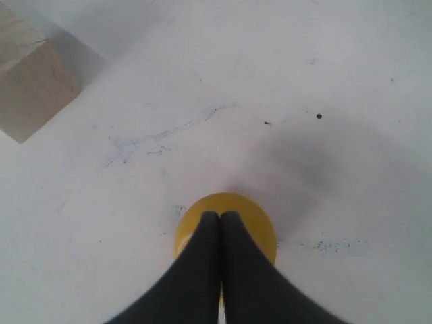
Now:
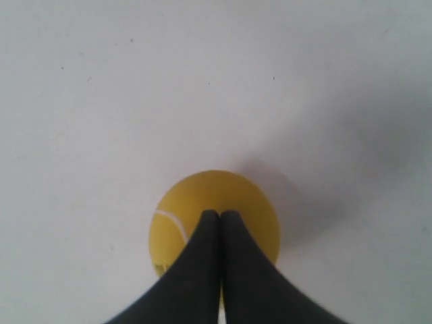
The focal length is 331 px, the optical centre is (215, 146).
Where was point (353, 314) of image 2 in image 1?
out of view
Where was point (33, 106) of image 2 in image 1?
out of view
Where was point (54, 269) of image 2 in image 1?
out of view
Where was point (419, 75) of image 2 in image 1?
[82, 247]
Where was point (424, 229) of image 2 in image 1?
out of view
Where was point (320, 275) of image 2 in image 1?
out of view
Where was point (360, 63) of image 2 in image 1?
[36, 247]
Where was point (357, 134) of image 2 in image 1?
[33, 313]
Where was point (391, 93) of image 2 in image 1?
[60, 268]
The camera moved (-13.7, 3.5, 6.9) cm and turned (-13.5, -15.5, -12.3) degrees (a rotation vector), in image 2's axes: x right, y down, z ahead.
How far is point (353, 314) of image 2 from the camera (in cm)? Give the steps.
Match in image 1: out of view, so can't triangulate
Estimated depth ≈ 15.6 cm
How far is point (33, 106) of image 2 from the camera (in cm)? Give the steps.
Match in image 1: out of view, so can't triangulate
Estimated depth ≈ 21.1 cm
